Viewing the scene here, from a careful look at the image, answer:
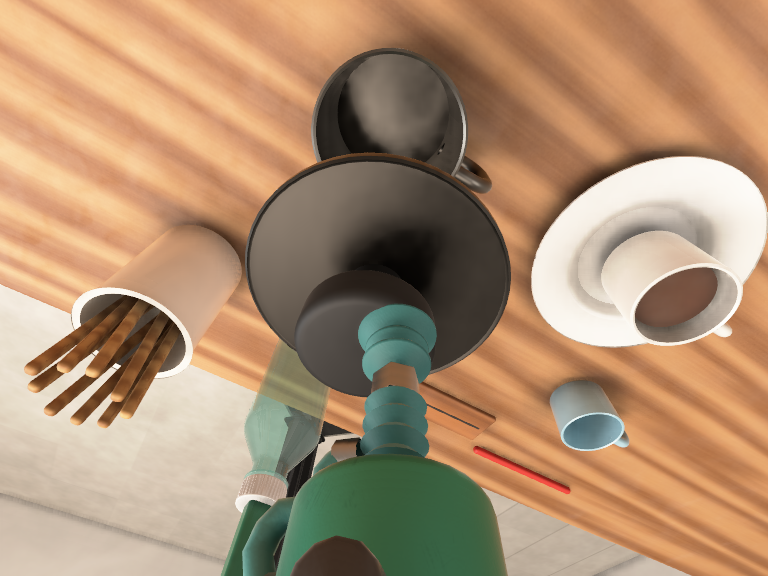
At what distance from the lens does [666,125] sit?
0.314 meters

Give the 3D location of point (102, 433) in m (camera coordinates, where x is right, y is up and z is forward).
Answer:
(-1.322, -0.683, 1.829)

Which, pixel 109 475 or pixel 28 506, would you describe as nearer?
pixel 109 475

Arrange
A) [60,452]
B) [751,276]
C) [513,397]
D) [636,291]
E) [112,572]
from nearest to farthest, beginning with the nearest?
[636,291] < [751,276] < [513,397] < [60,452] < [112,572]

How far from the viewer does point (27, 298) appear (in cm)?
140.9

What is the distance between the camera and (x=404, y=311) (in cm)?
11.7

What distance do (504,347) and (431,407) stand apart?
0.410ft

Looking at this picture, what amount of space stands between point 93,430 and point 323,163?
226.6cm

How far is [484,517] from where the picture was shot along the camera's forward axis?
2.57 inches

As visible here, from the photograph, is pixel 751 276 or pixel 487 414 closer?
pixel 751 276

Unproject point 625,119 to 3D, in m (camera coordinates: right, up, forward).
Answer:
(0.194, 0.135, 0.313)

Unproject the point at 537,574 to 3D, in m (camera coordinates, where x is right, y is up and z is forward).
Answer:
(0.942, -1.759, 2.391)

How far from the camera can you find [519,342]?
17.45 inches

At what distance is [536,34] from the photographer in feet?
0.936

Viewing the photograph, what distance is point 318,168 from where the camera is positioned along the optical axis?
0.437 feet

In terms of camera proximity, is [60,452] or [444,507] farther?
[60,452]

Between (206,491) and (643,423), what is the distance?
2204mm

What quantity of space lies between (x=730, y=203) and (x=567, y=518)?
1.794 ft

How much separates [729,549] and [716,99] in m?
0.774

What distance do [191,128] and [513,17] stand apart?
0.270 meters

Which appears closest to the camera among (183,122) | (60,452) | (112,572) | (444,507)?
(444,507)

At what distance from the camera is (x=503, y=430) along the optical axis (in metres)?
0.528

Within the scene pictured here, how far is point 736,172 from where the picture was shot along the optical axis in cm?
31.4
